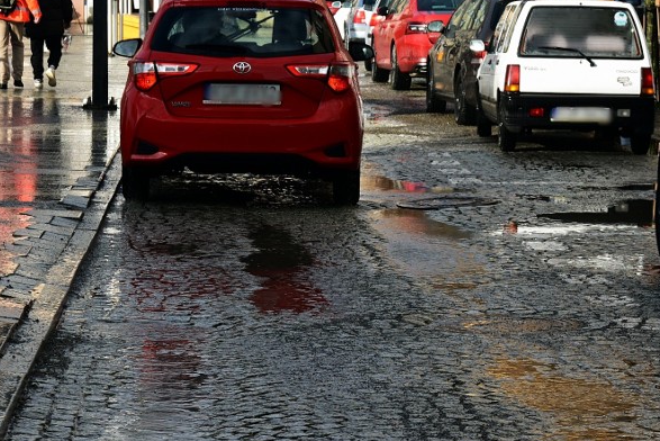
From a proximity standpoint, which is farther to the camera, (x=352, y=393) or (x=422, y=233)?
(x=422, y=233)

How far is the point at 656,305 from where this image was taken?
9.83m

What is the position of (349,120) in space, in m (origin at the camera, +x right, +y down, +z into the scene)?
(0.14, -0.72, 13.82)

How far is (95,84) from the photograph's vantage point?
2282 cm

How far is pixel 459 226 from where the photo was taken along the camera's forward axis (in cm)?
1305

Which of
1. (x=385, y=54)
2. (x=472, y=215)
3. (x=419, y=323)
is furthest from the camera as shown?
(x=385, y=54)

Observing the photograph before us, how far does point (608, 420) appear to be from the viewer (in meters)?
7.07

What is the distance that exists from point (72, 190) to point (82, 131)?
569 centimetres

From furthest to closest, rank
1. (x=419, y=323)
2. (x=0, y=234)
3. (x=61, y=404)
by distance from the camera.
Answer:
(x=0, y=234), (x=419, y=323), (x=61, y=404)

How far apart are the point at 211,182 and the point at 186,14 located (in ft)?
7.29

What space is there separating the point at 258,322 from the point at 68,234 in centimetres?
317

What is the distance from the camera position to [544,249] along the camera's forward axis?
1197 centimetres

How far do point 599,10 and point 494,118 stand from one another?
5.23ft

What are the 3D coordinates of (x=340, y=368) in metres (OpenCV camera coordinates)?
(0.04, 0.62, 7.99)

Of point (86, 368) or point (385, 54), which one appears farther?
point (385, 54)

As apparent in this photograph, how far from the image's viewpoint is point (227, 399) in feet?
24.1

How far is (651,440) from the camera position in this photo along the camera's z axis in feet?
22.1

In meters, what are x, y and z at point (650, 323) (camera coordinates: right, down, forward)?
(1.56, 0.50, 9.27)

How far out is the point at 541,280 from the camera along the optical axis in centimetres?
1062

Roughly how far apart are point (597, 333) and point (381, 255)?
108 inches

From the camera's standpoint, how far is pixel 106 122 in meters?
21.2

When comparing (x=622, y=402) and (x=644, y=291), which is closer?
(x=622, y=402)

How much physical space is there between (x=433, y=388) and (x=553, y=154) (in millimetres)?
12053
